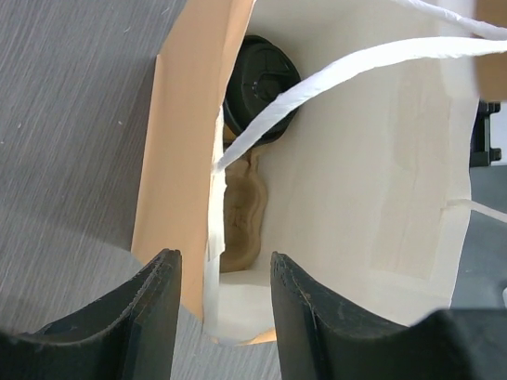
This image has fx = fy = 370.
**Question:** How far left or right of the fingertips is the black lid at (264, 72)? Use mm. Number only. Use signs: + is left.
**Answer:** -30

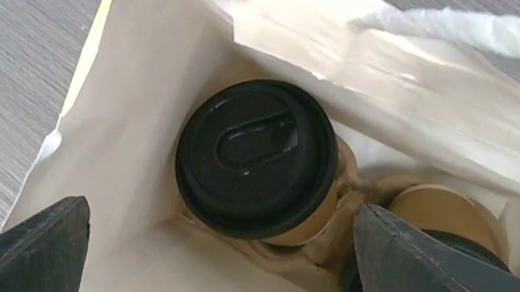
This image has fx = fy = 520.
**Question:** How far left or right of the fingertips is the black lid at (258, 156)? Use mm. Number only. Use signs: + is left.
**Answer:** -17

